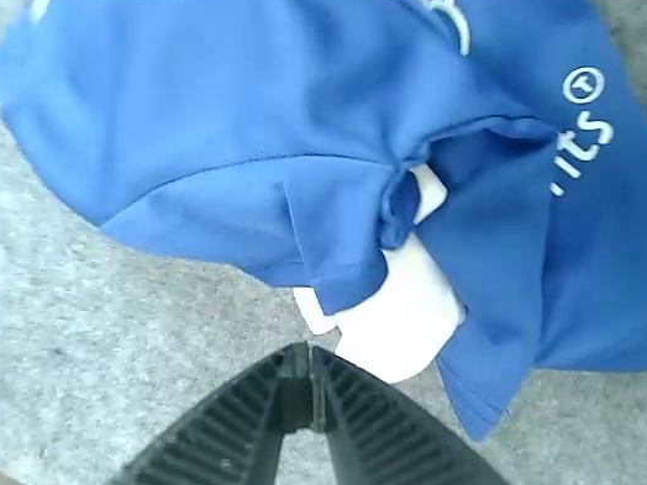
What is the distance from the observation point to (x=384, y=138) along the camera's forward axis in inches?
6.41

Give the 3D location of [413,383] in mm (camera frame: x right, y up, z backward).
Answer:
(41, -65, -253)

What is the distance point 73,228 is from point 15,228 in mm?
31

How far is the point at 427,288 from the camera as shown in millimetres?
205

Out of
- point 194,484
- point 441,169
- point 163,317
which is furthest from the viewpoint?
point 163,317

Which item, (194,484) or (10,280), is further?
(10,280)

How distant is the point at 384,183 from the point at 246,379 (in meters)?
0.07

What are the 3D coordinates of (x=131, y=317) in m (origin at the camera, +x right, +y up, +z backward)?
(-0.094, -0.037, -0.276)

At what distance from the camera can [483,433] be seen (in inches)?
8.56

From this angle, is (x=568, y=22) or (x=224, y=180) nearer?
(x=224, y=180)

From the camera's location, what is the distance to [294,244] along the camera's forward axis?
0.573 feet

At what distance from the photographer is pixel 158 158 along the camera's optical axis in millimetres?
176

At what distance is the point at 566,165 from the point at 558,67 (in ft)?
0.11

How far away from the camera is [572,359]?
0.21m

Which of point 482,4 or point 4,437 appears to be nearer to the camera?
point 482,4

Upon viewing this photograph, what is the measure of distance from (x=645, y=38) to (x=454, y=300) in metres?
0.13

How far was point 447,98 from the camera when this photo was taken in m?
0.17

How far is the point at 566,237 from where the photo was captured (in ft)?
0.68

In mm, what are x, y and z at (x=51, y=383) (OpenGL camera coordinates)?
(-139, -72, -288)

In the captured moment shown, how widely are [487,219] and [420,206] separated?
0.092ft

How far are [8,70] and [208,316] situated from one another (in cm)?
12.9

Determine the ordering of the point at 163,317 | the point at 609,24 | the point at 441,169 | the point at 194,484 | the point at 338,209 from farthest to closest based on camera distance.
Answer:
the point at 163,317 > the point at 609,24 > the point at 441,169 > the point at 338,209 > the point at 194,484

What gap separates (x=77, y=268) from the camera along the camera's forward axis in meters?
0.28
